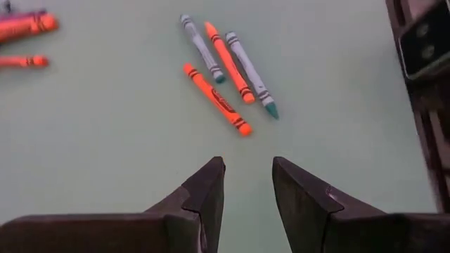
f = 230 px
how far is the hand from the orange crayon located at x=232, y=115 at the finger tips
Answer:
79 millimeters
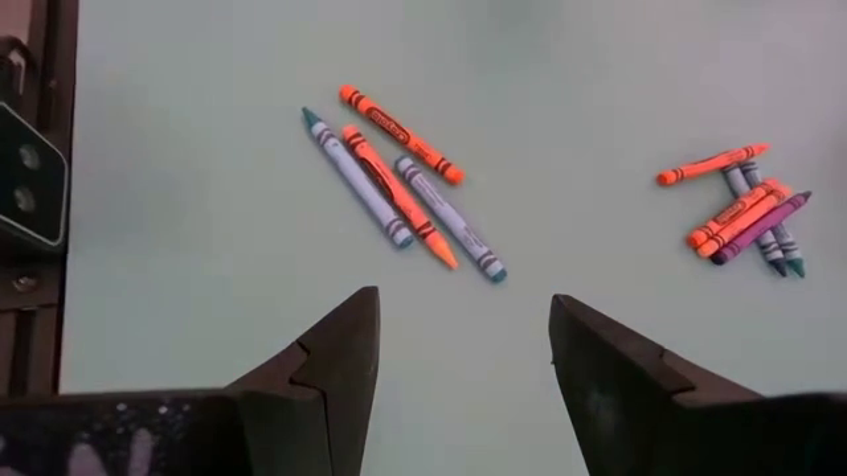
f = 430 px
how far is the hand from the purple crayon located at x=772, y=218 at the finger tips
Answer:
267 millimeters
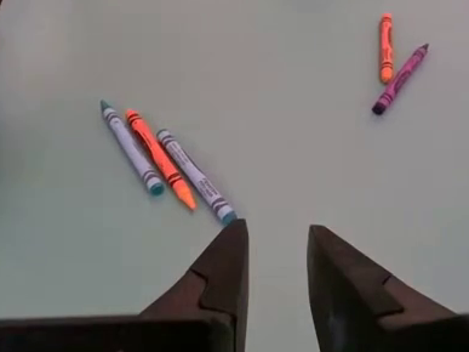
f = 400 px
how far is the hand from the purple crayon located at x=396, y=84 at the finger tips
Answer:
219 millimeters
